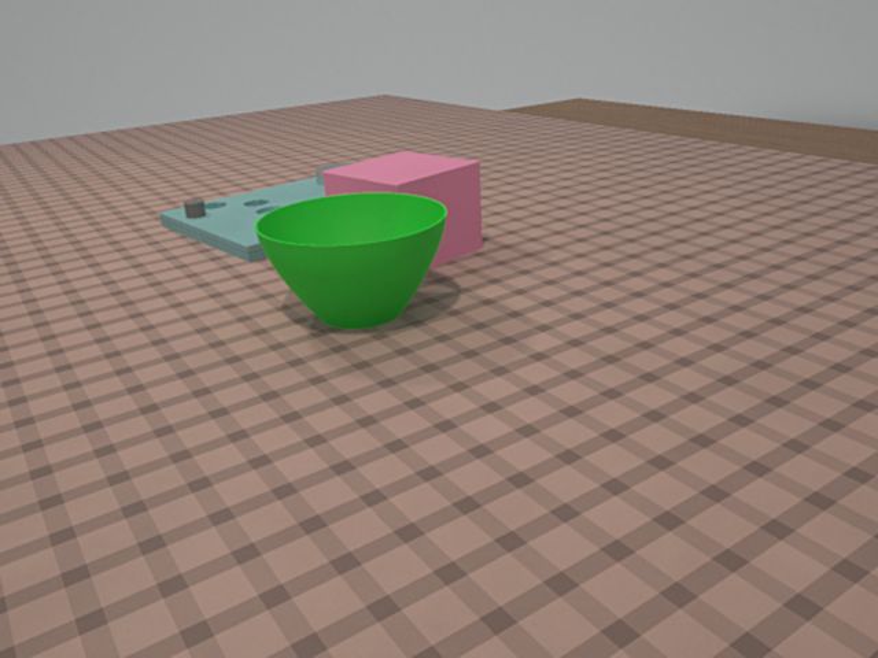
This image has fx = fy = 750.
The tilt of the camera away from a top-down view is 66 deg.
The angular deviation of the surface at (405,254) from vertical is 17 deg.
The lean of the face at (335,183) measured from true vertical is 0 deg.
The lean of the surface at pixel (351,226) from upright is 23 deg.
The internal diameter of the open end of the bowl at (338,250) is 9.8 centimetres.
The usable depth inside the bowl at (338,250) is 5.3 centimetres.
